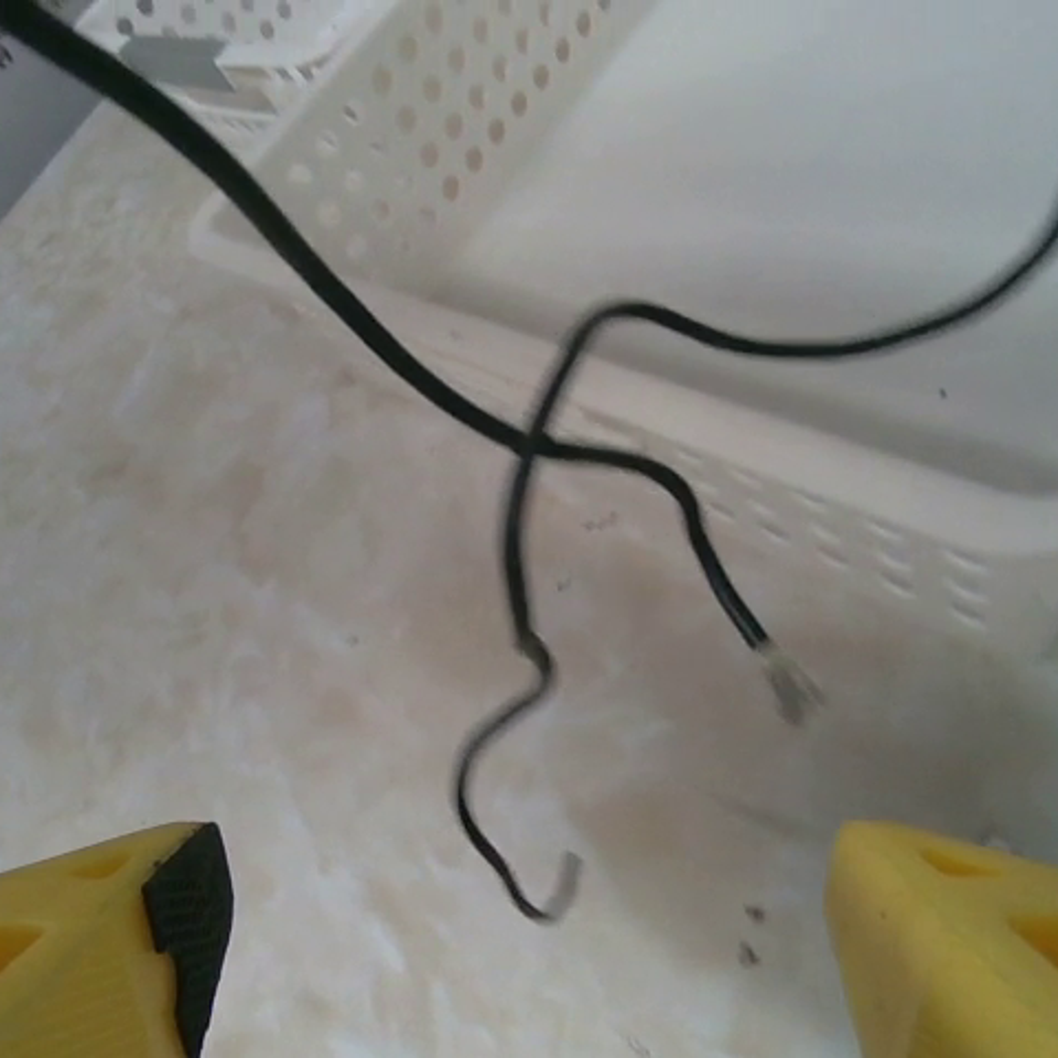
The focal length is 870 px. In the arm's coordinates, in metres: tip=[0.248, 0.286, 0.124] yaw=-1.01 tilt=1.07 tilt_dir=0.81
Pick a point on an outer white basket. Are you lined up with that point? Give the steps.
Outer white basket: at (441, 104)
Going straight down, the gripper lands at: (752, 967)
Error right in the image ≈ -0.057 m
Error up in the image ≈ 0.271 m
Image right, in the arm's axes = (cos(yaw), sin(yaw)) = (cos(-1.01), sin(-1.01)) = (0.532, -0.847)
Image up, in the arm's axes = (-sin(yaw), cos(yaw)) = (0.847, 0.532)
Move = error right × image right + error up × image up = -0.057 × (0.532, -0.847) + 0.271 × (0.847, 0.532) = (0.199, 0.192) m
Target = tip + move = (0.248, 0.286) + (0.199, 0.192) = (0.447, 0.478) m
Length of the move = √(0.199² + 0.192²) = 0.277 m
Lined up (within 0.02 m)? 0.277 ≥ 0.02, so no
